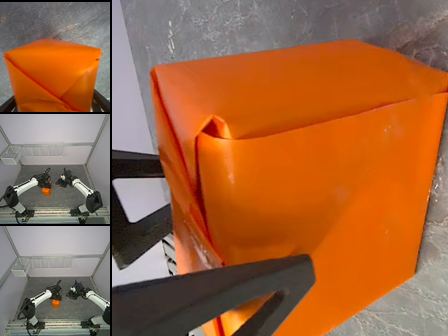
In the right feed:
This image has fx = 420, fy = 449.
The z-distance from the camera to the point at column 409, row 135 is 212 mm.
Along the camera's viewing axis, the paper at pixel column 311, row 162 is 182 mm out.
The point at column 344, row 248 sits 218 mm from the camera.
